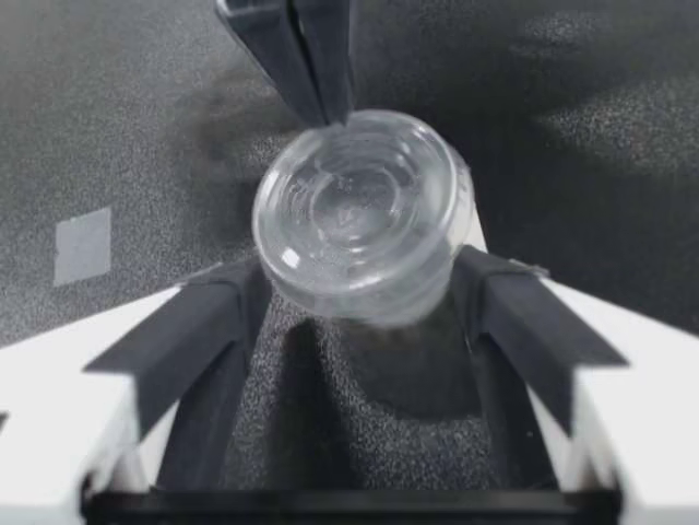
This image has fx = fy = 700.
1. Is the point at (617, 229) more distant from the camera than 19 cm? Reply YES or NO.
NO
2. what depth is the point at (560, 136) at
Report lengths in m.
0.165 m
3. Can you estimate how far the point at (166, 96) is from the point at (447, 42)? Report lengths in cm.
8.5 cm
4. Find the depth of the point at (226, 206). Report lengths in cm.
18.6 cm
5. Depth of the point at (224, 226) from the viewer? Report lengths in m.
0.184 m
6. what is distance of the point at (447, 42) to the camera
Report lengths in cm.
18.5 cm
